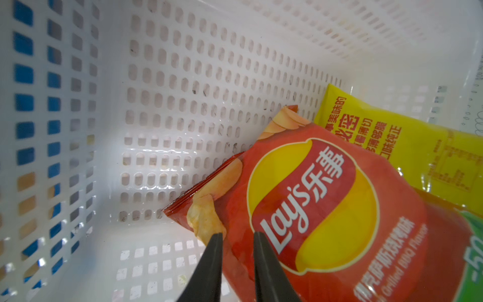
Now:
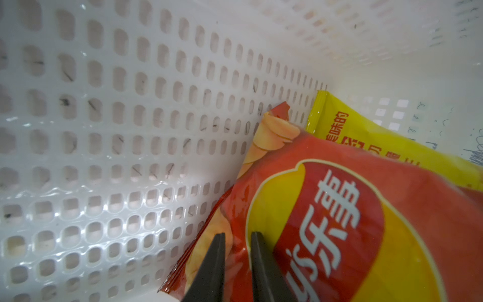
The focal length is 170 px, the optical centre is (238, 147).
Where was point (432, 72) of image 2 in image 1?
[420, 59]
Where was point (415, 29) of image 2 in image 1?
[396, 31]
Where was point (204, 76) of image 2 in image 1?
[254, 72]
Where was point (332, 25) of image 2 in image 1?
[336, 33]
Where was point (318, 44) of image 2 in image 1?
[329, 47]
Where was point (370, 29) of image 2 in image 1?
[364, 34]
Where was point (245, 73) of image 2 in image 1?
[279, 70]
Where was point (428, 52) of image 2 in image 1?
[414, 45]
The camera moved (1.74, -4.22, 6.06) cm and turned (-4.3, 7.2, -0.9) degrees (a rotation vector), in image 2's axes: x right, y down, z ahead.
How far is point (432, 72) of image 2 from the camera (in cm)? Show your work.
Same point in image 1: (420, 59)
Lens distortion: small, but non-square pixels can throw off triangulation
Depth ≈ 13.3 cm
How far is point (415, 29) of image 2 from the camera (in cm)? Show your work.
Same point in image 1: (396, 31)
Lens distortion: small, but non-square pixels can throw off triangulation
Depth ≈ 10.7 cm
